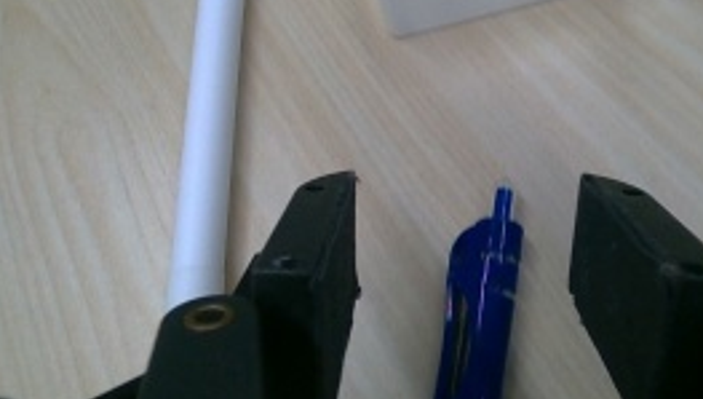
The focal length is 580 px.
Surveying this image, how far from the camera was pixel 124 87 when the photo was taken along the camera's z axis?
175 millimetres

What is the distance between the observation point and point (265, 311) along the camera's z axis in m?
0.074

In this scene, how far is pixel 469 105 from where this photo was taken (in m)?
0.156

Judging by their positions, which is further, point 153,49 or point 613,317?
point 153,49

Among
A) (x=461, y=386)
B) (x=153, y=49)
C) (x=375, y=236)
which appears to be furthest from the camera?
(x=153, y=49)

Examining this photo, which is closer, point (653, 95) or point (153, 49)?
point (653, 95)

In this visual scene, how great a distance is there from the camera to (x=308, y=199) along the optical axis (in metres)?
0.092

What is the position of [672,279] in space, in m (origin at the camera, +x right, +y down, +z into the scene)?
(0.038, 0.010, 0.066)

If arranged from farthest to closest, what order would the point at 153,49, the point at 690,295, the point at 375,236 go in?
the point at 153,49 → the point at 375,236 → the point at 690,295

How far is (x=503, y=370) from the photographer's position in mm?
127

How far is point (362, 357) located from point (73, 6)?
14.4 centimetres

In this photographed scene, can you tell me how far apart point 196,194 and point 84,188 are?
0.124ft

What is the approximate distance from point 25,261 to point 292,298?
115mm

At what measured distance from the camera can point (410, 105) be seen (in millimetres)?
159

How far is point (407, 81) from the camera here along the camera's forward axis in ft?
0.530

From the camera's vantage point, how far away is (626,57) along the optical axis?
0.154 meters

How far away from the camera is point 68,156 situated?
16.9cm

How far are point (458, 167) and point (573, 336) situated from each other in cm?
5.0

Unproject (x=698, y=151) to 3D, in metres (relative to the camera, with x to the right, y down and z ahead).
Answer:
(0.090, -0.012, 0.141)

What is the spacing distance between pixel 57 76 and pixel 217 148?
6.4 cm

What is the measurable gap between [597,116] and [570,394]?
7.1 cm

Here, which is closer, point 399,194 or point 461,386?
point 461,386

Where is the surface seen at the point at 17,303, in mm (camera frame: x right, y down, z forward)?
(-83, 26, 155)
